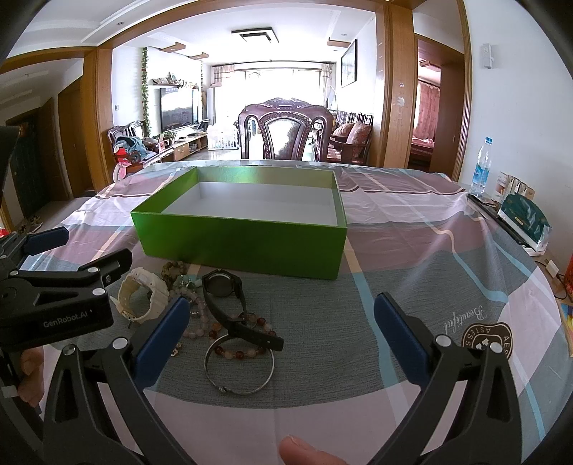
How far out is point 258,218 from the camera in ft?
1.24

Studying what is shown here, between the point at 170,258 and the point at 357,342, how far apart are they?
0.846 ft

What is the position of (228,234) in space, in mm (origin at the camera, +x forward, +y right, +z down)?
(241, -61, 2)

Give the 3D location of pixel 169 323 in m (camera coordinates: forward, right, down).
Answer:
(0.078, -0.047, 0.037)

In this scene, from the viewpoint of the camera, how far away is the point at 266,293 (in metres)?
0.24

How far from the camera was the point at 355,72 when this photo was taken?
2855 mm

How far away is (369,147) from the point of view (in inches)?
92.45

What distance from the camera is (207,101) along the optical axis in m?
4.83

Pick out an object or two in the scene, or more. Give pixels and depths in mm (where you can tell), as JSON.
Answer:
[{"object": "tablecloth", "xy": [429, 250], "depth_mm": 307}, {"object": "teal packet", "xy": [524, 218]}, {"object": "water bottle", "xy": [480, 167]}, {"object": "black watch", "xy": [229, 297], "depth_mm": 235}, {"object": "metal bangle", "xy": [240, 372]}, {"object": "white watch", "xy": [143, 297], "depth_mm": 221}]

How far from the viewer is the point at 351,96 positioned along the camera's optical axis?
3.28 m

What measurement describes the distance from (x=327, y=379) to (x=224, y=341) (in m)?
0.10

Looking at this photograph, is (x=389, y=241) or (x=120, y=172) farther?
(x=120, y=172)

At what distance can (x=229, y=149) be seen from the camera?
448.6 cm

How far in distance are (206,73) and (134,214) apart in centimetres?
623.5

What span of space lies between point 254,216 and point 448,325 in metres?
0.34

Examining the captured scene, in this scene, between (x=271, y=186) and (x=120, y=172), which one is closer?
(x=271, y=186)

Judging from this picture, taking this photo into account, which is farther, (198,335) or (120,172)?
(120,172)

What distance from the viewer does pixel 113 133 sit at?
216.0cm
